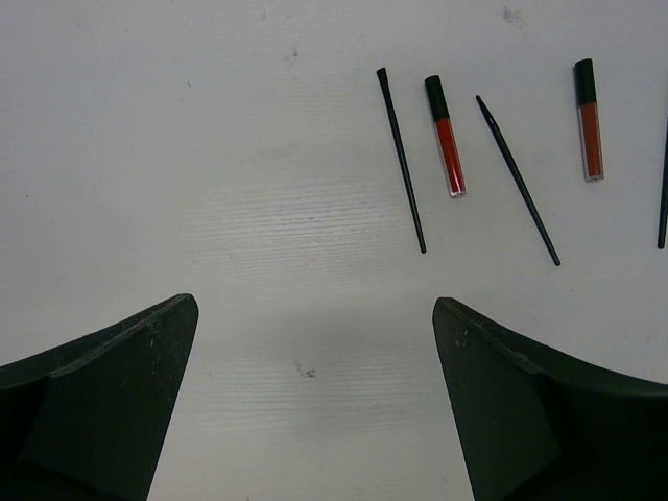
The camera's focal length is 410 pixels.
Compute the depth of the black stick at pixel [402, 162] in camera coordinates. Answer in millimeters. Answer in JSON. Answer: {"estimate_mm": 345}
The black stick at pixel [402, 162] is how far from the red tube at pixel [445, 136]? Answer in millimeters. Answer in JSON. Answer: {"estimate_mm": 41}
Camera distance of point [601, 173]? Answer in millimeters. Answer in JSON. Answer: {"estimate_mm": 339}
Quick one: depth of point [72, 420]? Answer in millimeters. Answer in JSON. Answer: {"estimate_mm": 80}
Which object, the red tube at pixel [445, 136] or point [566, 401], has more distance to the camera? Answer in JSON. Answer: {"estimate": "red tube at pixel [445, 136]"}
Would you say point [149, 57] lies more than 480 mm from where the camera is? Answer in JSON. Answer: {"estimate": false}
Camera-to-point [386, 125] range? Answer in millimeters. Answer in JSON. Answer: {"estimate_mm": 349}
